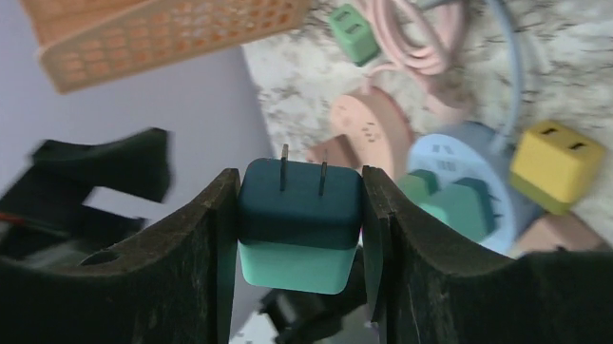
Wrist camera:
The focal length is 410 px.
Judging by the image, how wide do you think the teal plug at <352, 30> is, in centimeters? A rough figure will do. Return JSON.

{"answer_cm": 3}

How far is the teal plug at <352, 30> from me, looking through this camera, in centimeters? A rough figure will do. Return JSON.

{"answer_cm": 36}

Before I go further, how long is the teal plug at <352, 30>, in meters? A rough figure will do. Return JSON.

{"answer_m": 0.06}

